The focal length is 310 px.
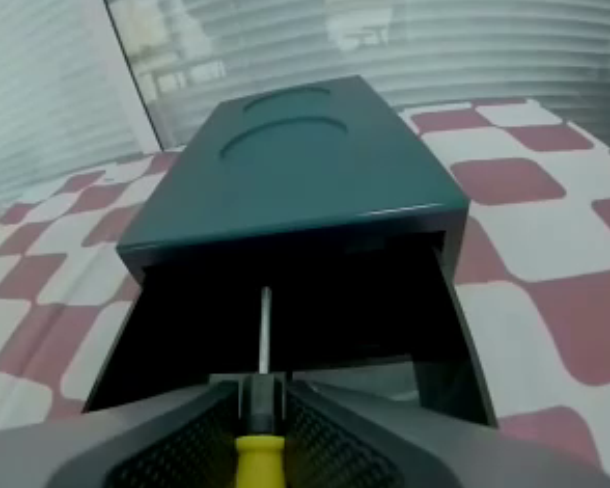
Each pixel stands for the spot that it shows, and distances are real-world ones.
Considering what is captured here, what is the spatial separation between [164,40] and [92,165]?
0.833 feet

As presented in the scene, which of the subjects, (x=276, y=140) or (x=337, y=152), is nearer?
(x=337, y=152)

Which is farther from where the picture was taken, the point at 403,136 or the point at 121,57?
the point at 121,57

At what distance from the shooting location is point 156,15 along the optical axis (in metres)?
0.311

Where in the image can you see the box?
(293, 300)

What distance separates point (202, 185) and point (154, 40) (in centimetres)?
32.4

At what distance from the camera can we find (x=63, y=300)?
0.645 feet

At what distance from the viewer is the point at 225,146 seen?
191 millimetres

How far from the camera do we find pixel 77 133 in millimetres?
411

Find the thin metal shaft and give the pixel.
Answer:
(264, 331)

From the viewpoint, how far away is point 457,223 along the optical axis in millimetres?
116

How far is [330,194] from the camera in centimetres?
12.8

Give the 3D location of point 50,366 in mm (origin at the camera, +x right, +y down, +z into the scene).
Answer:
(-154, 78, 150)

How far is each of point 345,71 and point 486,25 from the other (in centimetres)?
19.0

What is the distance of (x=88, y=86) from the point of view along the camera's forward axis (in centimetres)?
36.1

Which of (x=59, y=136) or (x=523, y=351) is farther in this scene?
(x=59, y=136)

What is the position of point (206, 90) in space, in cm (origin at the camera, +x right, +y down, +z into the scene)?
(-12.9, -20.6, 37.8)

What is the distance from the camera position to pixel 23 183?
1.535 ft

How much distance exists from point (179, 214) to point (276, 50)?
31.2 centimetres
